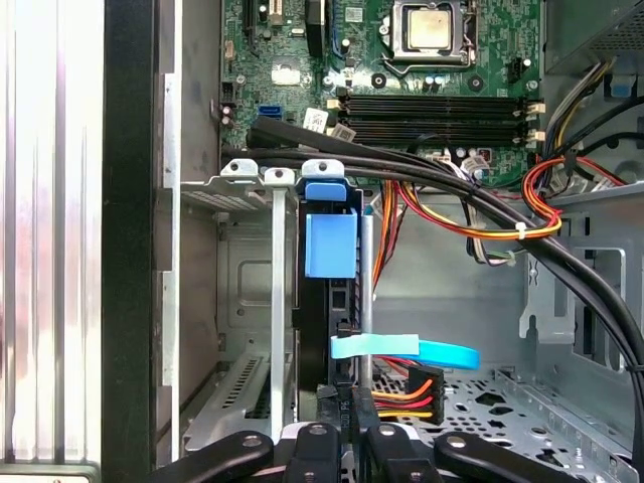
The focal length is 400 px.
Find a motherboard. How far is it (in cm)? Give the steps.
Pixel: (392, 70)
Opposite edges: (222, 88), (539, 93)
Size in the image = √((539 - 222)² + (93 - 88)²) = 317 px
Actual size ≈ 24.2 cm
Depth = focal length · actual size / size in the image = 400 · 24.2 / 317 = 30.5 cm
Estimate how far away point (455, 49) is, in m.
0.299
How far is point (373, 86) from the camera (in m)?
0.301
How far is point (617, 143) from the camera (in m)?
0.313
